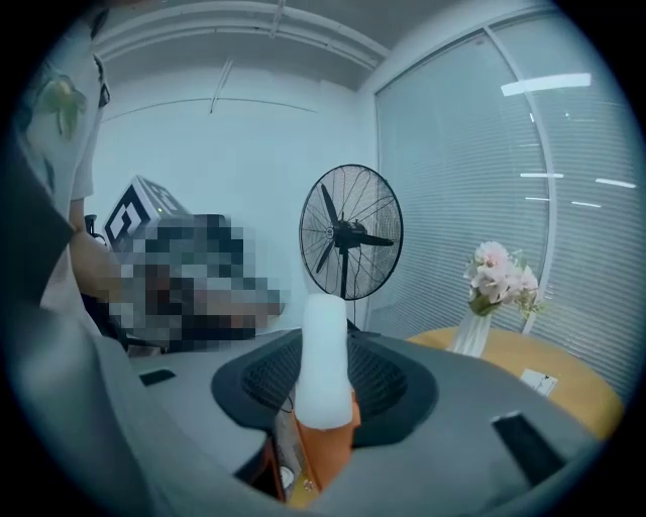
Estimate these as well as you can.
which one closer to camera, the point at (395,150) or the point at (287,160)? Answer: the point at (395,150)
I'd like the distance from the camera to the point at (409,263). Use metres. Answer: 0.922 m
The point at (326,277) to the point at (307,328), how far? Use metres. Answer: 0.910 m
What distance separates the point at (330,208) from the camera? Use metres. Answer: 0.892 m
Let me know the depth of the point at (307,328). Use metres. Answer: 0.104 m
